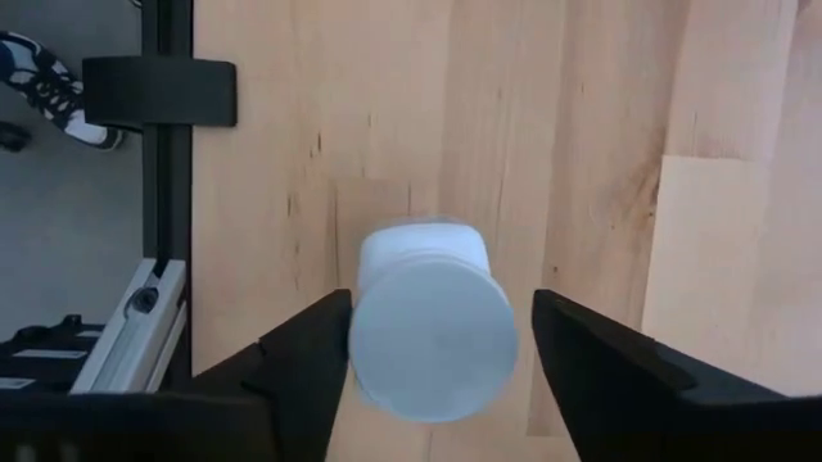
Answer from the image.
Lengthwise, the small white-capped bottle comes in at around 2.0 inches.
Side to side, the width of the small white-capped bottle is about 1.4 inches.
